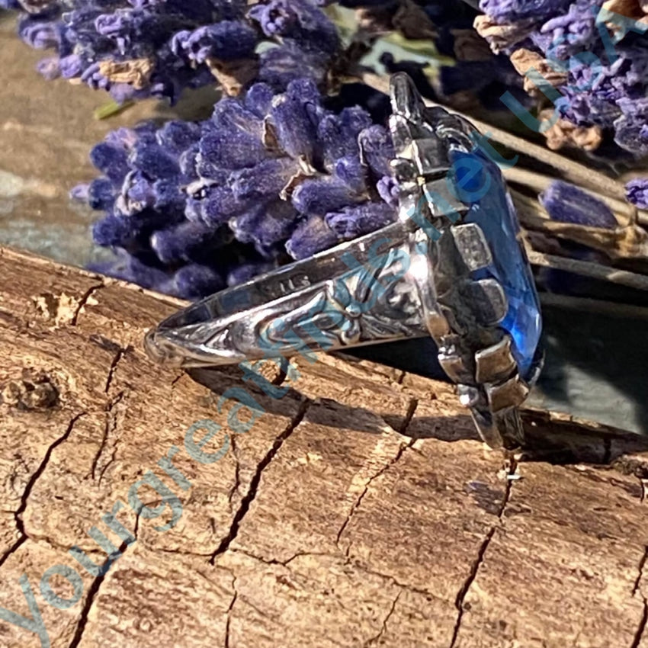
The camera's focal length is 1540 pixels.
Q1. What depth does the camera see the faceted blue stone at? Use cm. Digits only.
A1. 10.0

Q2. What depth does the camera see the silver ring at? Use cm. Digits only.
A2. 9.8

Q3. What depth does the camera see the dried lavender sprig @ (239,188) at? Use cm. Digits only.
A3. 11.0

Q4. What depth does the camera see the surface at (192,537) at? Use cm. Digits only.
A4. 10.0

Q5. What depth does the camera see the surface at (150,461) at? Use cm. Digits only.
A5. 10.3

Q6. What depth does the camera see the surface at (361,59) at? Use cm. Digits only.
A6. 12.2

